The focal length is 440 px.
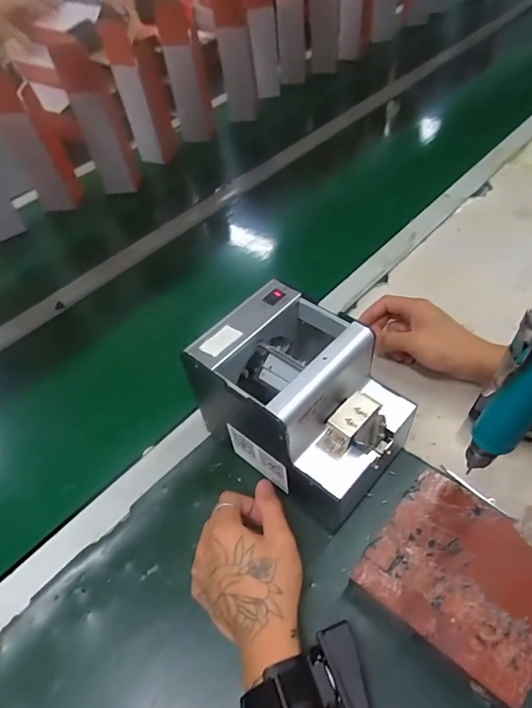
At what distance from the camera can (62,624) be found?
37.4cm

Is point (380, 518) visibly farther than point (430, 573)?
Yes

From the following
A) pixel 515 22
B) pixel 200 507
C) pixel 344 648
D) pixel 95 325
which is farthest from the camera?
pixel 515 22

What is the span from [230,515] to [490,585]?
218 mm

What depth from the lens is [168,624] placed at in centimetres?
37.7

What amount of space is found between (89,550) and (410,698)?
0.307 meters

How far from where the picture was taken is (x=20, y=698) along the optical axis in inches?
13.38

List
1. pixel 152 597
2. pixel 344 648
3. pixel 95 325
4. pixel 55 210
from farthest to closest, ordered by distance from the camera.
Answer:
pixel 95 325 → pixel 55 210 → pixel 152 597 → pixel 344 648

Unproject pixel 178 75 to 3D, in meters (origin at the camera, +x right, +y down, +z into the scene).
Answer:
(-0.166, -0.531, 0.905)

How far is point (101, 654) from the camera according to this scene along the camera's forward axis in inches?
14.26

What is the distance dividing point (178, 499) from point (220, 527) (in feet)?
0.312

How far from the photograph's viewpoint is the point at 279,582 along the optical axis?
1.089 ft

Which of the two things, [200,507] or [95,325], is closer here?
[200,507]

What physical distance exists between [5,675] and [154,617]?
4.86 inches

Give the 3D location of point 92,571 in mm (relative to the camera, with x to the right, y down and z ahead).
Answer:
(-160, 204, 396)

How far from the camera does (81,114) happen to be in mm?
817

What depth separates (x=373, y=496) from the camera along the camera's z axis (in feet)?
1.404

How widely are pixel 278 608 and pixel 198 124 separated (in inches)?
38.13

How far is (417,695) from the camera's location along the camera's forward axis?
31.9 centimetres

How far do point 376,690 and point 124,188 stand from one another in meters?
0.890

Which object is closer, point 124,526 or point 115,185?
point 124,526

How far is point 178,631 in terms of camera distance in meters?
0.374

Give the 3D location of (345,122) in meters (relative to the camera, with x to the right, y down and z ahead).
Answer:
(0.172, -0.485, 0.978)
